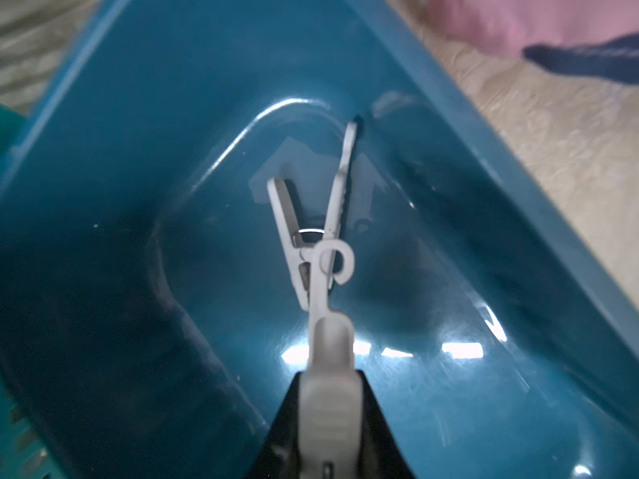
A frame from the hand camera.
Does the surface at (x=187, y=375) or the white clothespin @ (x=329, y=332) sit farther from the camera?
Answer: surface at (x=187, y=375)
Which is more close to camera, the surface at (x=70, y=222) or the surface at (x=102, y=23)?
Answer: surface at (x=102, y=23)
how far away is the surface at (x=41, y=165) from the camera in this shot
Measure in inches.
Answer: 3.6
